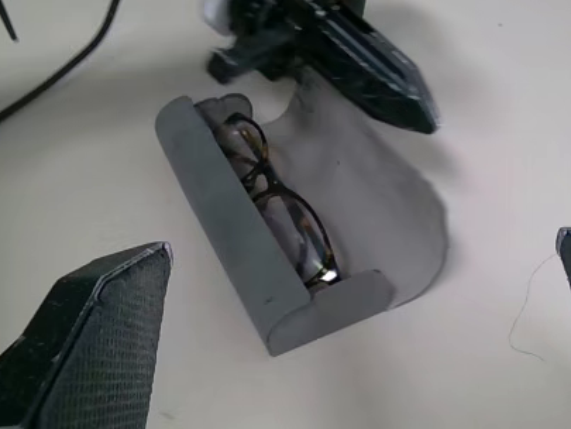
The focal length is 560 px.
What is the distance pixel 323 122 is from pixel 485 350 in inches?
6.05

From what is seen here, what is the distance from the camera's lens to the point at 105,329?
0.07m

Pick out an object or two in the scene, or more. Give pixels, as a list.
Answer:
- glasses (279, 203)

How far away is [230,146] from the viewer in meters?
0.28

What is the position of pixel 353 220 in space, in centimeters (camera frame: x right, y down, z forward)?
(3.4, 0.3, 27.6)

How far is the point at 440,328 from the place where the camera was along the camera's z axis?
0.749 feet

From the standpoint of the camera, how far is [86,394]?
67 mm

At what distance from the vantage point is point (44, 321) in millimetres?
69

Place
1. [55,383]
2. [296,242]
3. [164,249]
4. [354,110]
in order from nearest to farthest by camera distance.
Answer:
[55,383] → [164,249] → [296,242] → [354,110]

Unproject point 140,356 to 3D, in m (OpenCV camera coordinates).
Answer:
(-0.022, 0.022, 0.085)

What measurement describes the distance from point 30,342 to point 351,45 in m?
0.21

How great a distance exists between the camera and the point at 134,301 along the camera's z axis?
8.4 cm

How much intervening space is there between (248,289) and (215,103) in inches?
4.58

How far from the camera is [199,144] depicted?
0.901 ft

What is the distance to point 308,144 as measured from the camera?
314 mm

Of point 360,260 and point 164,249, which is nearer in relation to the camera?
point 164,249

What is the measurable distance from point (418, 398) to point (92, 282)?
16.2 centimetres

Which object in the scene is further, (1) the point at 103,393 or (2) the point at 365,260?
(2) the point at 365,260
